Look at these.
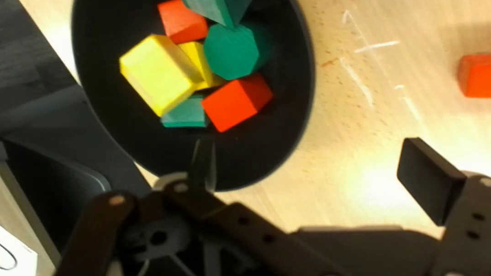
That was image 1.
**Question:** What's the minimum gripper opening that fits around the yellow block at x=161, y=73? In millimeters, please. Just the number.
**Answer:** 41

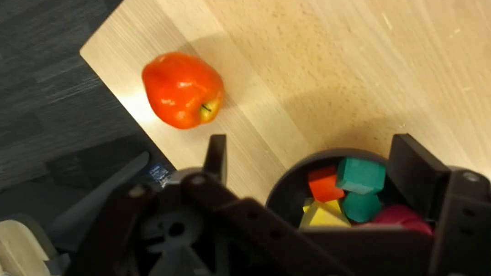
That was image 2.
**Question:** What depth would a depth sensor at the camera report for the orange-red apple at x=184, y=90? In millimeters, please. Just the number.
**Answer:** 325

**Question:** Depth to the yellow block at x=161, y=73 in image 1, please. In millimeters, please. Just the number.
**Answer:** 211

